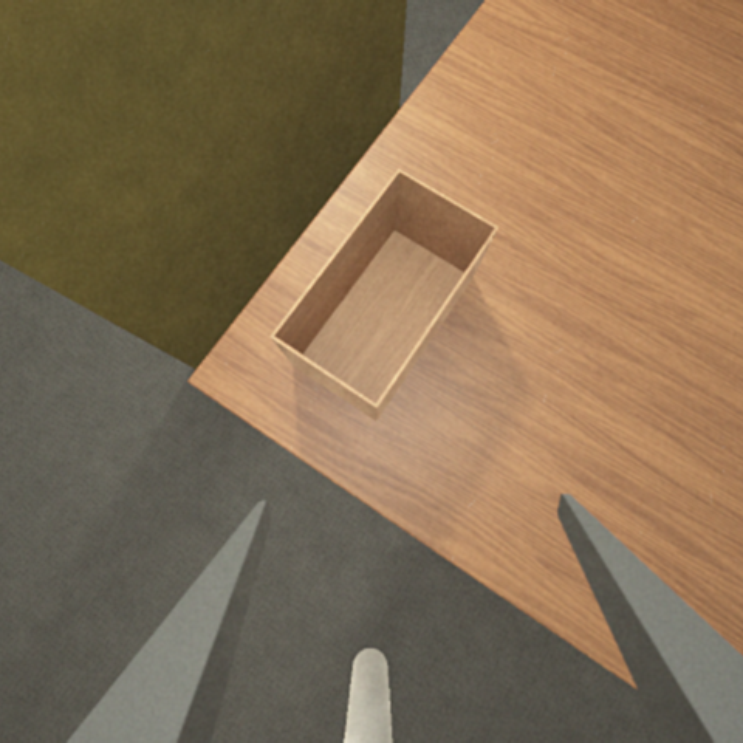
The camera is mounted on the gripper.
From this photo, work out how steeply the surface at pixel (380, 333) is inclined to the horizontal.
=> ~0°
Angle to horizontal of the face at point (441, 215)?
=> ~90°
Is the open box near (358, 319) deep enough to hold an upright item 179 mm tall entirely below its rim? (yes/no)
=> no
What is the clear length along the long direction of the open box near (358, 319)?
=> ~231 mm
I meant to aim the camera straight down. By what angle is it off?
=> ~13°
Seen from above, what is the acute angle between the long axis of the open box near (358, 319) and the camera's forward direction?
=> ~36°
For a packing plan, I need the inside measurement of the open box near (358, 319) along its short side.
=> ~124 mm
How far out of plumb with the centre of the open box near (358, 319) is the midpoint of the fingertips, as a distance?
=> ~205 mm
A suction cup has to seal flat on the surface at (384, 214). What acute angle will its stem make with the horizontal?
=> ~0°
